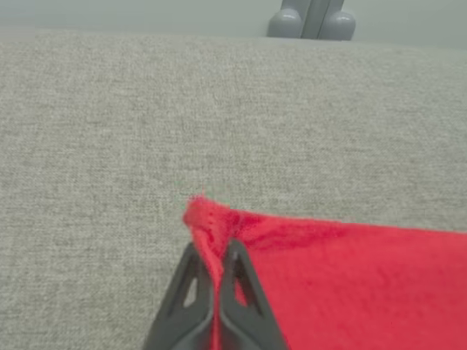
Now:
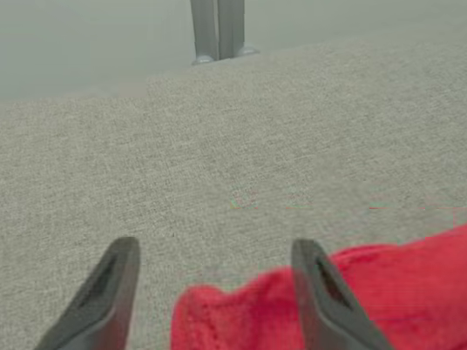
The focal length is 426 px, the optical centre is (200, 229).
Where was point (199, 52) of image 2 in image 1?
[285, 4]
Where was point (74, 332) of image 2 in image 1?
on the gripper
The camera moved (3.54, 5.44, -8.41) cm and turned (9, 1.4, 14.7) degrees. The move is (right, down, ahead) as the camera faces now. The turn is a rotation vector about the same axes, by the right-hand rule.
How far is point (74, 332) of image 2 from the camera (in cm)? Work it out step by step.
Same point in image 1: it moves with the camera, so can't triangulate
Depth: about 7.8 cm
